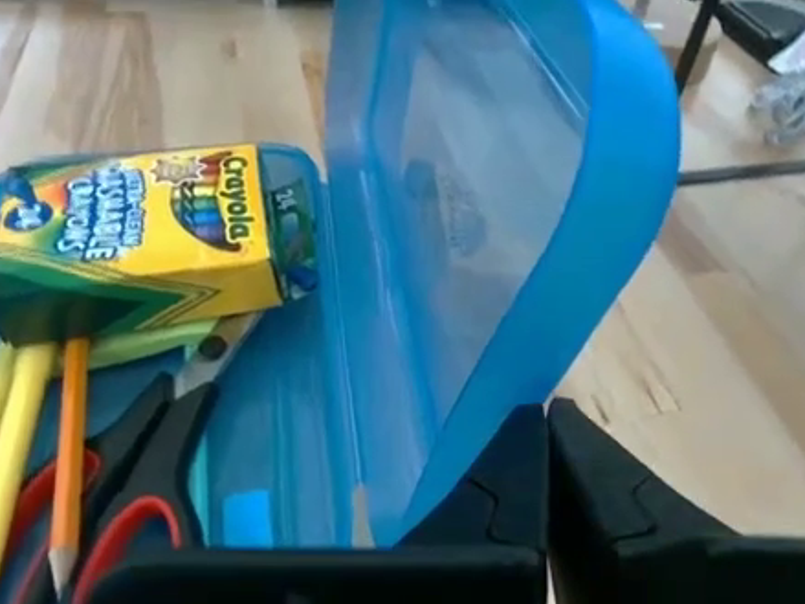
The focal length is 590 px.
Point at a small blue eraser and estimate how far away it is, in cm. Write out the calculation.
Pixel: (248, 533)
Edges: (222, 519), (270, 519)
Size in pixels = 270 − 222 = 48 px
Real size ≈ 1.7 cm
Distance from the camera = focal length × real size / size in pixels = 590 × 1.7 / 48 = 20.9 cm
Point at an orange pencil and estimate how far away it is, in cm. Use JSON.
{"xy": [74, 395], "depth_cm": 21.9}
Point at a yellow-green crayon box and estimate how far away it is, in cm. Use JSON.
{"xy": [154, 239], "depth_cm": 23.6}
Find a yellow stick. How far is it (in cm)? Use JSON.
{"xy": [33, 357], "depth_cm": 22.5}
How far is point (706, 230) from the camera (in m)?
0.398
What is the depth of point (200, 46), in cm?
50.3
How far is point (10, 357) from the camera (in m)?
0.227
